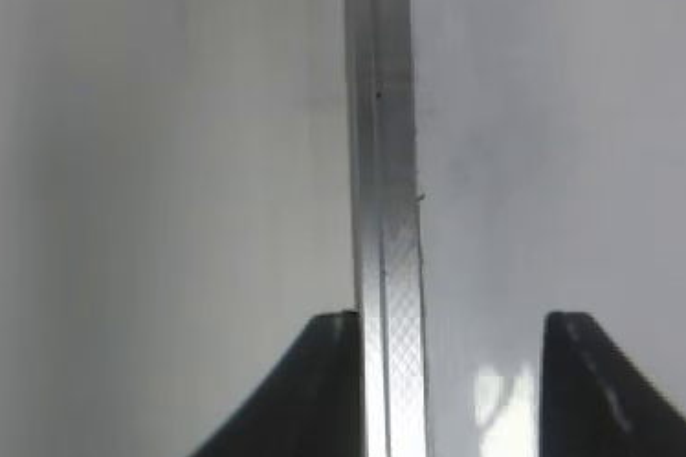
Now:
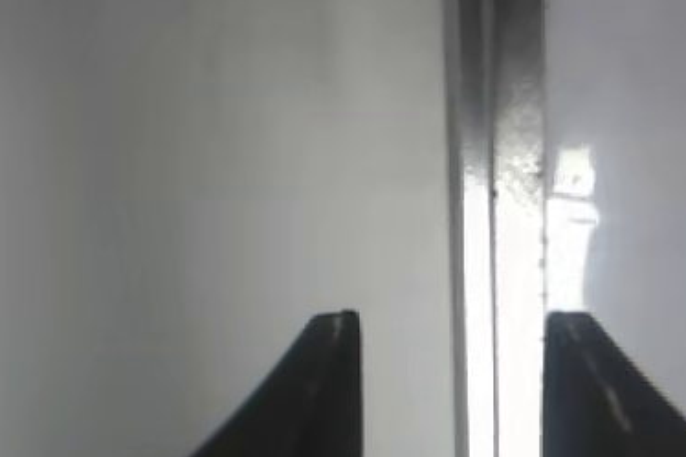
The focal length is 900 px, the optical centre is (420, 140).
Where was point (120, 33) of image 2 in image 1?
[112, 7]
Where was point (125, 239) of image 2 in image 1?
[106, 158]
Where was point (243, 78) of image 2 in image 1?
[198, 36]
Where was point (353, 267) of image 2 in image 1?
[275, 176]
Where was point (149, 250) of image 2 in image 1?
[123, 166]
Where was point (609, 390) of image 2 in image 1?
on the gripper
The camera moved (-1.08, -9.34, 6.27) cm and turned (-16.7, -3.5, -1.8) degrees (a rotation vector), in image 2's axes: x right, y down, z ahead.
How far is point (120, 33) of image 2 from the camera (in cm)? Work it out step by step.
In image 1: (112, 7)
Lens distortion: small
With the camera's turn undone = (112, 7) rotated by (16.7, 3.5, 1.8) degrees = (156, -286)
Shift in y = -286 − 33 = -319 px
Pixels from centre = -286 − 140 = -426 px
Depth = (focal length × move down − pixels from centre × move ahead) / shift = (900 × (-9.34) − (-426) × 6.27) / (-319) = (-8406 − (-2671.02)) / (-319) = -5734.98 / (-319) = 18.0 cm
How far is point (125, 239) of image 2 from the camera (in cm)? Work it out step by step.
In image 1: (106, 158)
Lens distortion: small
With the camera's turn undone = (106, 158) rotated by (16.7, 3.5, 1.8) degrees = (160, -118)
Shift in y = -118 − 239 = -357 px
Pixels from centre = -118 − 140 = -258 px
Depth = (focal length × move down − pixels from centre × move ahead) / shift = (900 × (-9.34) − (-258) × 6.27) / (-357) = (-8406 − (-1617.66)) / (-357) = -6788.34 / (-357) = 19.0 cm
